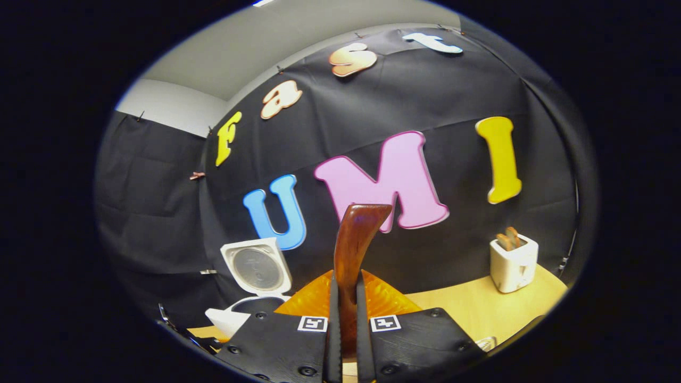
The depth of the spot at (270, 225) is 60.7 cm.
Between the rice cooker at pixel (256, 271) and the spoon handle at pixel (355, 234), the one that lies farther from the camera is the rice cooker.
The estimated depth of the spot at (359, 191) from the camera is 49.5 cm.
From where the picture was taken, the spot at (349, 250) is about 10.2 cm away.
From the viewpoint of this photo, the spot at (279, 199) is 58.8 cm away.
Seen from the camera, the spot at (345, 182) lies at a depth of 50.7 cm.
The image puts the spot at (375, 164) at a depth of 47.3 cm.
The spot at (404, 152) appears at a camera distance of 44.1 cm.
